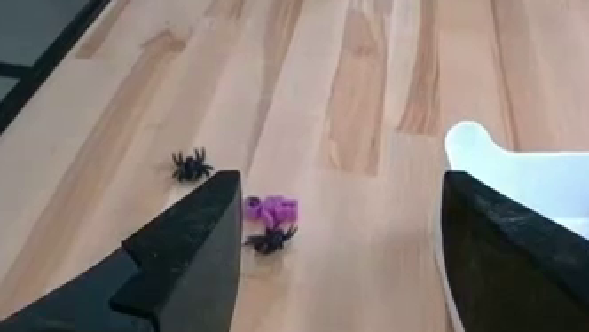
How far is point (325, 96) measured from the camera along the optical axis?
0.456 meters

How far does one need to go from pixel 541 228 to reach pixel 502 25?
0.497 metres

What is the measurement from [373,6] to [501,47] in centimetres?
12.8

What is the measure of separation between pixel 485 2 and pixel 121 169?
1.269ft

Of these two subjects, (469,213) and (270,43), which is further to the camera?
(270,43)

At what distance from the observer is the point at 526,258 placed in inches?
3.01

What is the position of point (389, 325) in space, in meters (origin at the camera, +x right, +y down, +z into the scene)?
(0.051, 0.085, 0.322)

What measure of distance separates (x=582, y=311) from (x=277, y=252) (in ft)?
0.960

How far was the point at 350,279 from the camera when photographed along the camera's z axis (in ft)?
1.119

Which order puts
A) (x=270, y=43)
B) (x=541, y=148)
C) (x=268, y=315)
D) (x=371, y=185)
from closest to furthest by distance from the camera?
1. (x=268, y=315)
2. (x=371, y=185)
3. (x=541, y=148)
4. (x=270, y=43)

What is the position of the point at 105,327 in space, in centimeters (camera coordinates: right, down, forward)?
(-1.8, 1.6, 5.8)

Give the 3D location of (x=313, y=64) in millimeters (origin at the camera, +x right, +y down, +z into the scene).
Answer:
(16, -86, 485)

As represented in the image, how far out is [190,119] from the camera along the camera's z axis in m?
0.435

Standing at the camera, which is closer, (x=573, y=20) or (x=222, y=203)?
(x=222, y=203)

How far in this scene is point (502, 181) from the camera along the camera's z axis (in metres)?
0.344

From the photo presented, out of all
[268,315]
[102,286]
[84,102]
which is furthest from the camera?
[84,102]

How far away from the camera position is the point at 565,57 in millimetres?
498

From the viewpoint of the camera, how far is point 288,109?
0.445 meters

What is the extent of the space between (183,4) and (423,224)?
0.327 metres

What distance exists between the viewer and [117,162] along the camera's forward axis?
403 millimetres

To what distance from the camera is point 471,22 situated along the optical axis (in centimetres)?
53.6

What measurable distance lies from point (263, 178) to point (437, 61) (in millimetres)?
198

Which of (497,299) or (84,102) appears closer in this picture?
(497,299)
